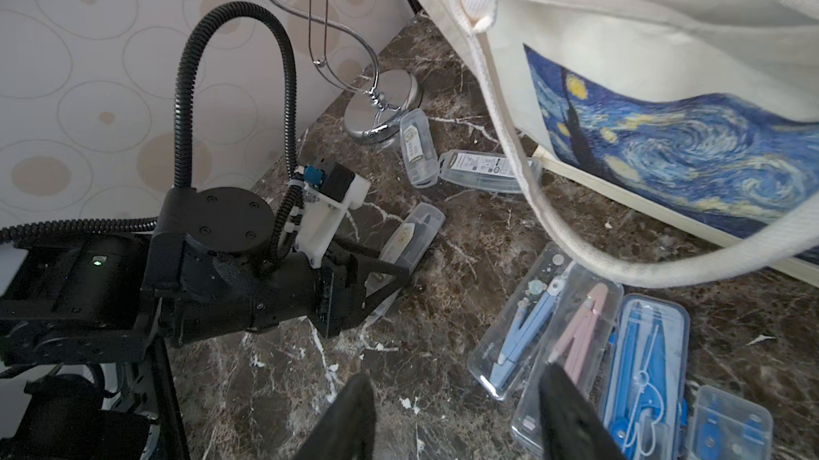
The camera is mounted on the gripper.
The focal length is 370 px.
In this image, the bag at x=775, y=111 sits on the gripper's right.
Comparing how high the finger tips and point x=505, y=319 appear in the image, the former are lower.
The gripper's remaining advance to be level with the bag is 3.9 in.
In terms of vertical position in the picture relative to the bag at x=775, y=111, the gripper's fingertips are further down.
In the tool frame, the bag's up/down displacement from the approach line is 1.5 in up.
